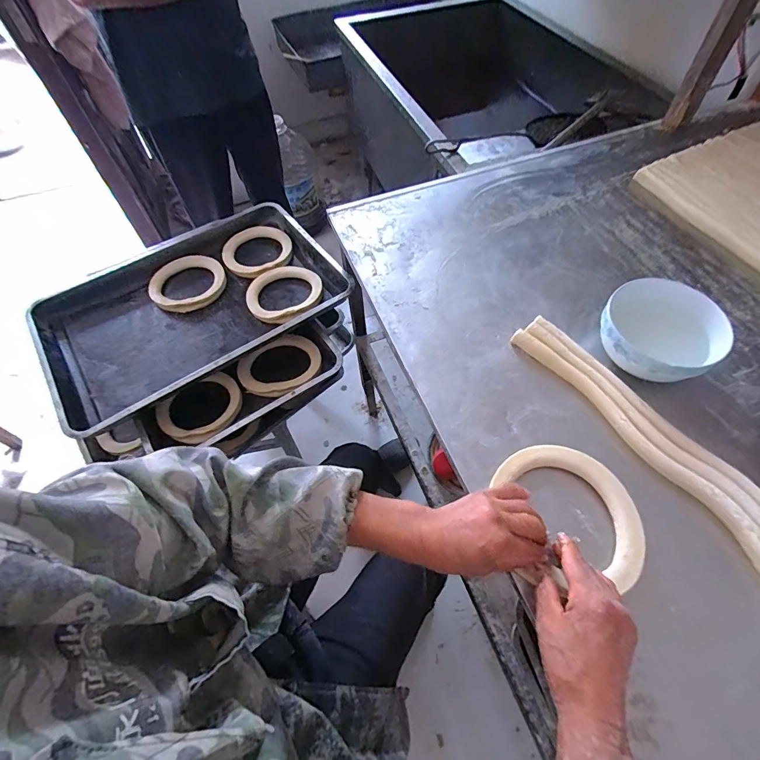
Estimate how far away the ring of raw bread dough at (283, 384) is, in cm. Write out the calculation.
Edge pixels: (243, 388), (317, 347)
Actual span ≈ 18.2 cm
Span in the image = √((317 - 243)² + (388 - 347)²) = 85 px
Focal length ≈ 400 px
Depth = focal length × actual span / span in the image = 400 × 18.2 / 85 = 85.6 cm
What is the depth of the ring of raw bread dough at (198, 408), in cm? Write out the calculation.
Edge pixels: (162, 432), (240, 387)
Actual span ≈ 18.2 cm
Span in the image = √((240 - 162)² + (432 - 387)²) = 90 px
Depth = focal length × actual span / span in the image = 400 × 18.2 / 90 = 80.9 cm
